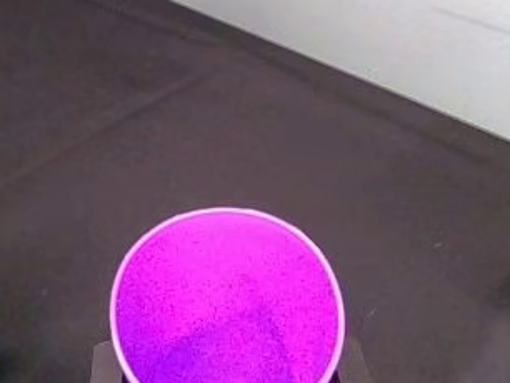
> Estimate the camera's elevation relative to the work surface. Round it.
approx. 24 centimeters
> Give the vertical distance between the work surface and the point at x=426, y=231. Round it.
approx. 0 centimeters
